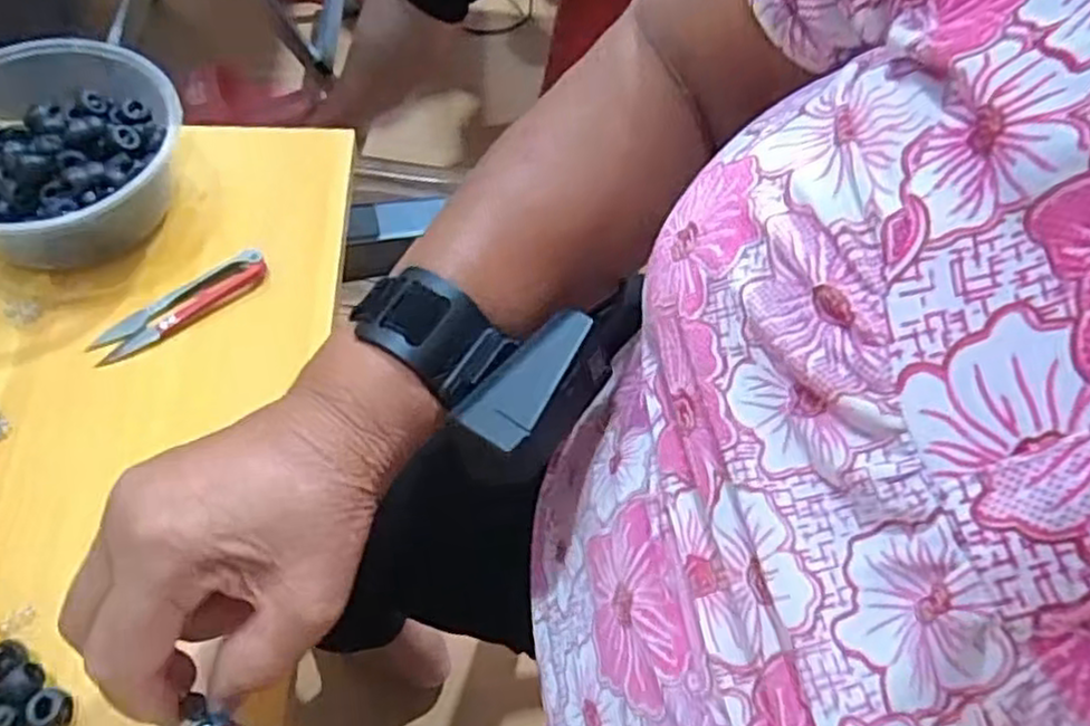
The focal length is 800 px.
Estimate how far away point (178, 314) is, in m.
0.431
